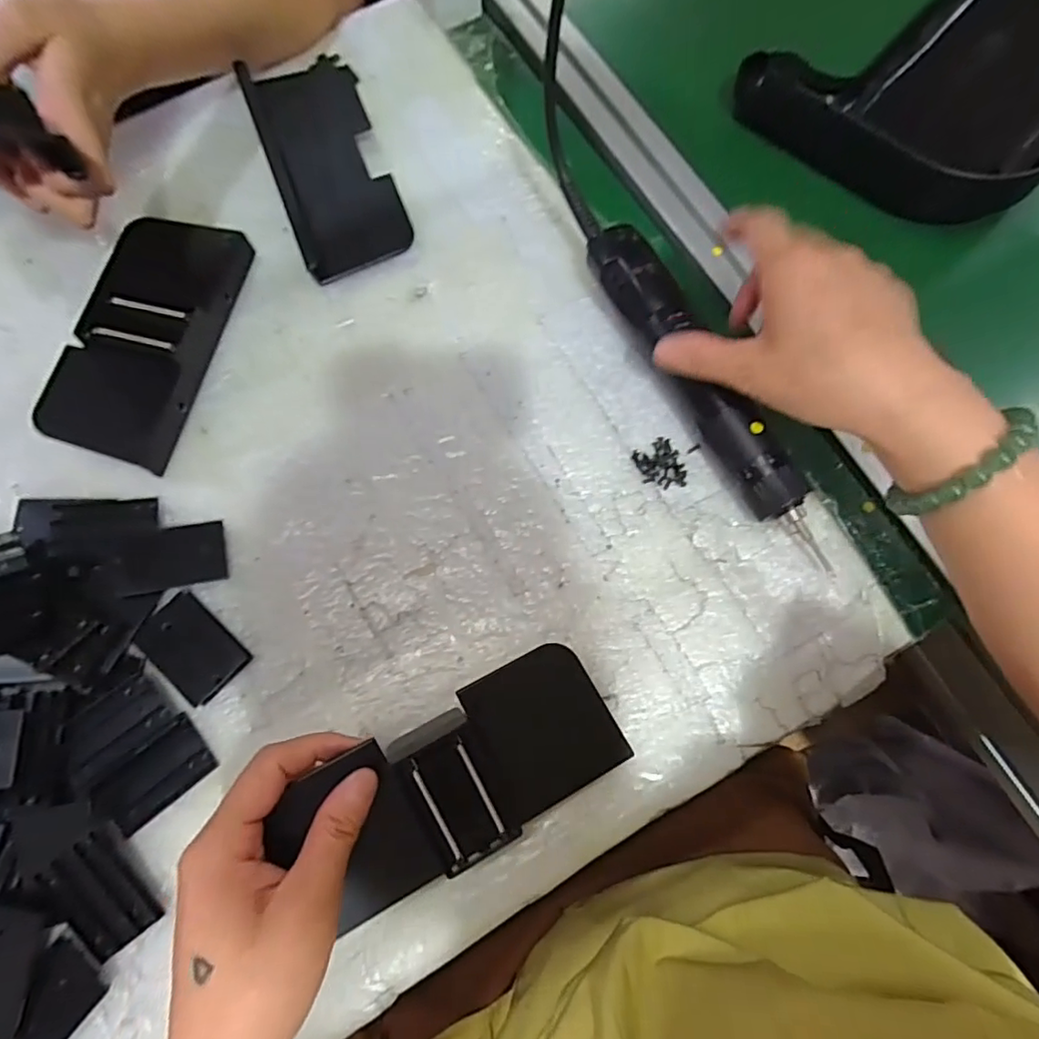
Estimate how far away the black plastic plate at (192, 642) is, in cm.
30.9
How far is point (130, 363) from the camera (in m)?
0.335
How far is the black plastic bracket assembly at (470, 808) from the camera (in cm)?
26.8
